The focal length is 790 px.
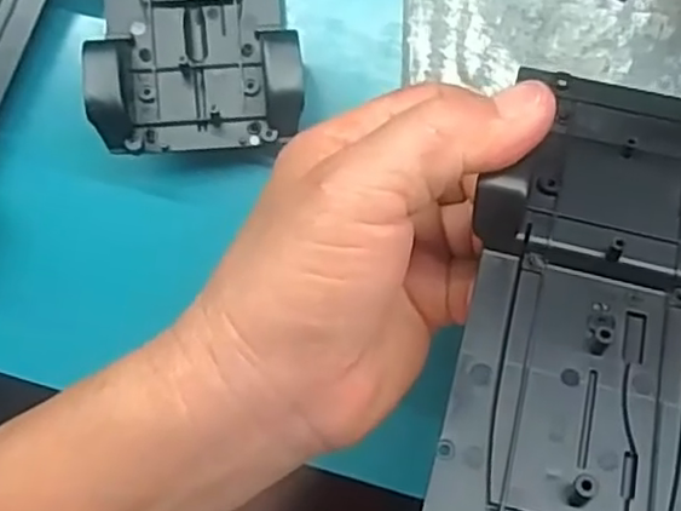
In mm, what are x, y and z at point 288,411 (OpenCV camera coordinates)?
(-13, 41, 206)

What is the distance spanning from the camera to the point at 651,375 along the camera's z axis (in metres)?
0.195

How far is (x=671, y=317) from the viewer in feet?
0.668

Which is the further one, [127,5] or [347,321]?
[127,5]

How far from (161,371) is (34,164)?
0.545 feet

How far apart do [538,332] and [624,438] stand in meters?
0.033

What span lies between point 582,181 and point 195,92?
16.2cm

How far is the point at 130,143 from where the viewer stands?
1.007 ft

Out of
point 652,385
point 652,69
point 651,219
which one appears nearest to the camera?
point 652,385

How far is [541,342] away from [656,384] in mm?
30

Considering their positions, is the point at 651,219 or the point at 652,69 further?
the point at 652,69

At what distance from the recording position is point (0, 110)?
12.94 inches

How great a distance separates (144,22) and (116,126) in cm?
4.7

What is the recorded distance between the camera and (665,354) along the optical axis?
0.651ft

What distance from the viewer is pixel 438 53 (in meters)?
0.316

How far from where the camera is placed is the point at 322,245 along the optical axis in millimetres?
193

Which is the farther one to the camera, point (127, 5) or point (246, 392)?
point (127, 5)

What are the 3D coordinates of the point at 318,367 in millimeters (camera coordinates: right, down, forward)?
(-5, 29, 202)

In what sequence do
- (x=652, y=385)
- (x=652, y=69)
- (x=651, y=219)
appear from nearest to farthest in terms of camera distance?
(x=652, y=385) → (x=651, y=219) → (x=652, y=69)

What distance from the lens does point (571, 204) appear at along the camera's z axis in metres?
0.218

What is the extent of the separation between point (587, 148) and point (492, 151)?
4.4cm

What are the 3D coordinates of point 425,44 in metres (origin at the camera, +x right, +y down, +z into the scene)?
(0.035, -0.085, 0.317)

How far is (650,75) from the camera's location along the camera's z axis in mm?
306
